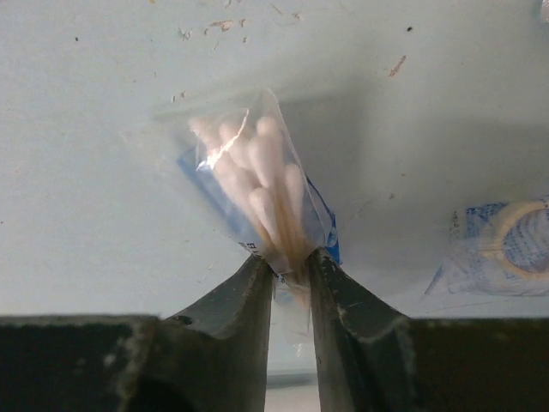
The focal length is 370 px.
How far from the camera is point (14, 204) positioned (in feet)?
0.431

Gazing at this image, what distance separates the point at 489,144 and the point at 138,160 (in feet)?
0.411

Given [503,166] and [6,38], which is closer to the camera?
[6,38]

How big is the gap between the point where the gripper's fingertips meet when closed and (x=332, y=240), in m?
0.018

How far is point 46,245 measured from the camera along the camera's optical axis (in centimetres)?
14.2

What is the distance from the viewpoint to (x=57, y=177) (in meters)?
0.127

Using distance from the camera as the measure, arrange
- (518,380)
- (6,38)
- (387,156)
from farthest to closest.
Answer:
(387,156) > (6,38) > (518,380)

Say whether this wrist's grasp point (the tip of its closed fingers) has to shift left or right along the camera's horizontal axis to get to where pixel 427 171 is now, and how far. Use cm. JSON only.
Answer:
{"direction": "right", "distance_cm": 5.1}

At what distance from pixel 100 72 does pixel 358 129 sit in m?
0.082

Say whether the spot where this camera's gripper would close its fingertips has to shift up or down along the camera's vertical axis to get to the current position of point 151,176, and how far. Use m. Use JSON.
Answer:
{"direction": "up", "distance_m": 0.028}

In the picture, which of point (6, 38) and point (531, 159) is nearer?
point (6, 38)

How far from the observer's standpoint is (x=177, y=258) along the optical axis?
0.150 metres

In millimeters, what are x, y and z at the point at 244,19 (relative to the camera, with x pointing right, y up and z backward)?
(-9, 53, -105)

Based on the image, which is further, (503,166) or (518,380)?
(503,166)

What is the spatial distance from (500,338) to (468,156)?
0.119 meters

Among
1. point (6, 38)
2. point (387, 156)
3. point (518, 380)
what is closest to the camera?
point (518, 380)

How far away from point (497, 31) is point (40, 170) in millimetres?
153

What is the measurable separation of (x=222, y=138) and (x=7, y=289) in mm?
112

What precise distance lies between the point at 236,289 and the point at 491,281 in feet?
0.452

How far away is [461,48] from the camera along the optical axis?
113 mm

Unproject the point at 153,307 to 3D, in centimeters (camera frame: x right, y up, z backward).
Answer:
(-5.3, -4.5, -16.4)

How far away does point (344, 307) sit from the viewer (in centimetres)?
8.2

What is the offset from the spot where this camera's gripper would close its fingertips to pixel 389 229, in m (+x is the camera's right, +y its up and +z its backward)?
(0.041, 0.008, -0.001)

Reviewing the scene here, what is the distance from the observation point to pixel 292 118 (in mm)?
121

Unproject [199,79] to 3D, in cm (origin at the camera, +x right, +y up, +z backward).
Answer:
(-2.3, 3.8, -11.3)

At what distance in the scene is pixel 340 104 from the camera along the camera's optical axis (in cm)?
12.0

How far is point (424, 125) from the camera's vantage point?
126 millimetres
